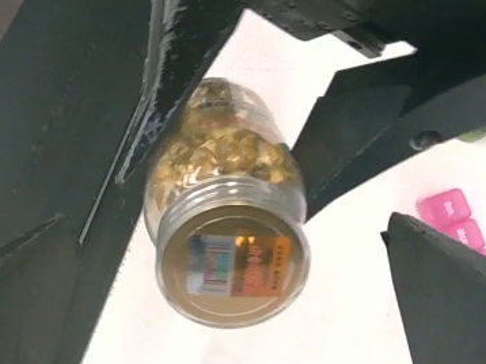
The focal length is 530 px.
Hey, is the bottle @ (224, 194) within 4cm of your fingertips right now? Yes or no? Yes.
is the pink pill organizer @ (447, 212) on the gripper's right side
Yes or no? Yes.
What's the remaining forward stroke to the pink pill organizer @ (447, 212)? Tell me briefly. Approximately 18.1cm.
